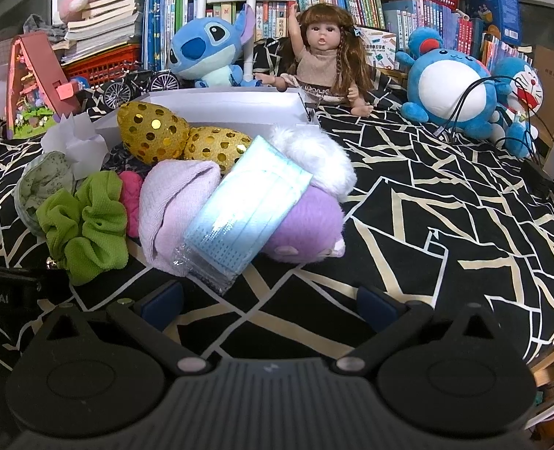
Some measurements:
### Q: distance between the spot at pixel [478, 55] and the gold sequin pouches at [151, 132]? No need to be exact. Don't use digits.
eighty-four centimetres

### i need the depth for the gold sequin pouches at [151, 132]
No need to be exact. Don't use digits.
sixteen centimetres

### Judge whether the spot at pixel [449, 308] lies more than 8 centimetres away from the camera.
yep

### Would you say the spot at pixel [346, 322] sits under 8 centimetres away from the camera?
nope

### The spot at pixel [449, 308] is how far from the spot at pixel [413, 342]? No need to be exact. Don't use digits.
ten centimetres

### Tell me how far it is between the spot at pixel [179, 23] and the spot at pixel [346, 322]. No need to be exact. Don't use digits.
sixty-six centimetres

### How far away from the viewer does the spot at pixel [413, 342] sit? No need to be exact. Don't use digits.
seven centimetres

